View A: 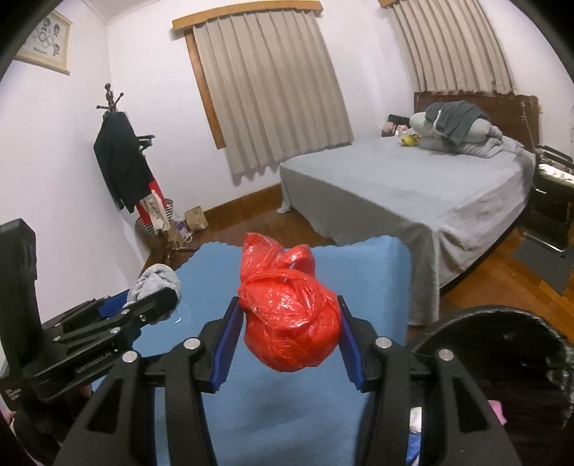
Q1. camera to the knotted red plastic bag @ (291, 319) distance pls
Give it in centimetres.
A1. 10 cm

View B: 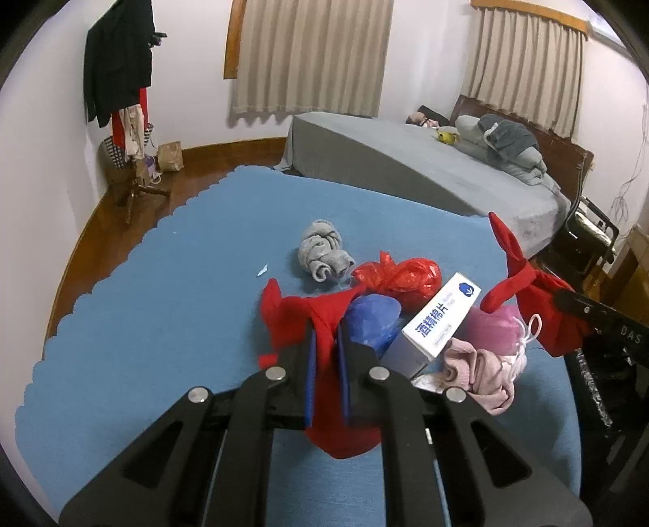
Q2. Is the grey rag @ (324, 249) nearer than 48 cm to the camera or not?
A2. Yes

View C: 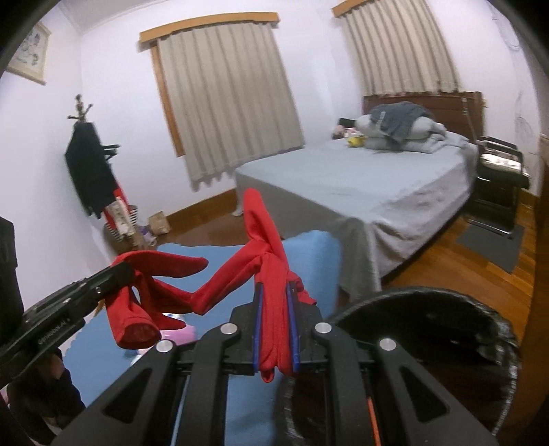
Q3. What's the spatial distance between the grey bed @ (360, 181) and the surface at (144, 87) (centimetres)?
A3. 254 cm

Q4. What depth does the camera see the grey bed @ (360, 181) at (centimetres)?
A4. 93 cm

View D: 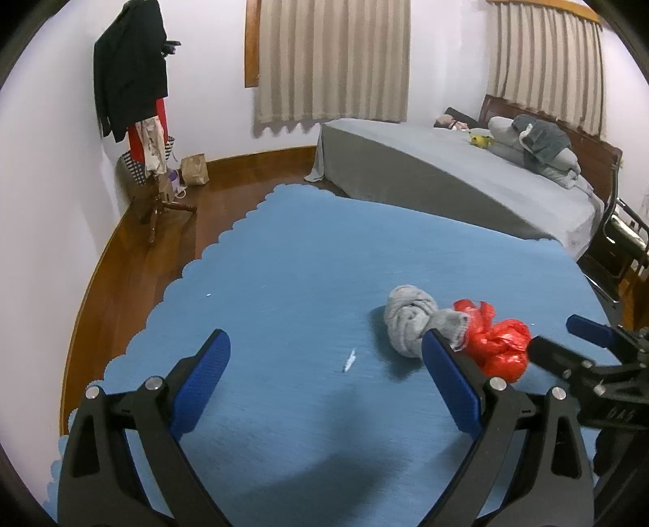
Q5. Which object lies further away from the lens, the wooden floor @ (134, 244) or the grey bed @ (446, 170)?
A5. The wooden floor

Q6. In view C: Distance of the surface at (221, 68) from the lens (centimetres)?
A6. 192 cm

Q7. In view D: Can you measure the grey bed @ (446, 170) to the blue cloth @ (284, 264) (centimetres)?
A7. 86 cm

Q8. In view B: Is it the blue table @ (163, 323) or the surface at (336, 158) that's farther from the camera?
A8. The surface at (336, 158)

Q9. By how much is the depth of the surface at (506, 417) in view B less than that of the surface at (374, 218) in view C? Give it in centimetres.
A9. 53 cm

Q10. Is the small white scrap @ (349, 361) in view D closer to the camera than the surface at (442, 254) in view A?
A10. Yes

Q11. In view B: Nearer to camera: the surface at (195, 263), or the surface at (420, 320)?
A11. The surface at (420, 320)

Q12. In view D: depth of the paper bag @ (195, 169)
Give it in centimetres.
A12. 176 cm

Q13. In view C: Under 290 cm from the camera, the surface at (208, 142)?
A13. Yes

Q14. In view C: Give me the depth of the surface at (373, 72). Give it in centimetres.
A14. 196 cm

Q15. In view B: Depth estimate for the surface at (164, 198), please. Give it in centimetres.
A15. 145 cm

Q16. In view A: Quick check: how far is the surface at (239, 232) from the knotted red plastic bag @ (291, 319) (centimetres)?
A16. 208 cm

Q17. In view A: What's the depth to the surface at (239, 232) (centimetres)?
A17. 211 cm

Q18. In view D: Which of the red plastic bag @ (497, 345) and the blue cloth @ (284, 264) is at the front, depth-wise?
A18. The red plastic bag

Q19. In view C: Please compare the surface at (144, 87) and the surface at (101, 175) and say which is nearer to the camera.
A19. The surface at (101, 175)

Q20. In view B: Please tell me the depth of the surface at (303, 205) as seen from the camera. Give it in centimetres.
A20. 39 cm

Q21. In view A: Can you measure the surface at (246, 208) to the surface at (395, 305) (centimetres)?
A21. 239 cm

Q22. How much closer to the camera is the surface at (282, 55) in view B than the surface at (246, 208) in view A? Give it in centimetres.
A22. 97 cm

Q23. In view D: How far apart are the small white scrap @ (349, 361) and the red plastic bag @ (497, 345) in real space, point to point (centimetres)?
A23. 12 cm

